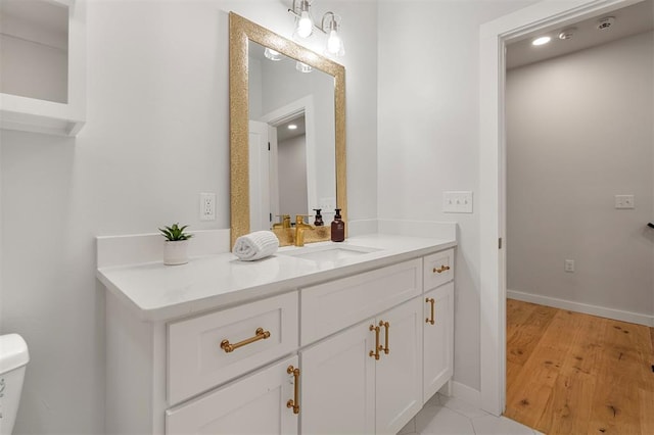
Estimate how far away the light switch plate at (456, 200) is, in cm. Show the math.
Endpoints: (442, 202), (473, 202)
Actual size ~ 16.9 cm
Apparent size = 473 - 442 = 31 px
Focal length ~ 320 px
Depth = focal length * actual size / apparent size = 320 * 16.9 / 31 = 174.5 cm
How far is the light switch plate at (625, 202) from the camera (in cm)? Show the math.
Endpoints: (614, 201), (634, 201)
Actual size ~ 17.4 cm
Apparent size = 634 - 614 = 20 px
Depth = focal length * actual size / apparent size = 320 * 17.4 / 20 = 278.4 cm
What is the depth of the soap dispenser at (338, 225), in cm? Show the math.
Endpoints: (337, 208), (337, 242)
Actual size ~ 19.0 cm
Apparent size = 242 - 208 = 34 px
Depth = focal length * actual size / apparent size = 320 * 19.0 / 34 = 178.8 cm
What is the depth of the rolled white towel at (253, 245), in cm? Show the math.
Endpoints: (232, 252), (278, 240)
Actual size ~ 18.0 cm
Apparent size = sqrt((278 - 232)**2 + (252 - 240)**2) = 48 px
Depth = focal length * actual size / apparent size = 320 * 18.0 / 48 = 120.0 cm
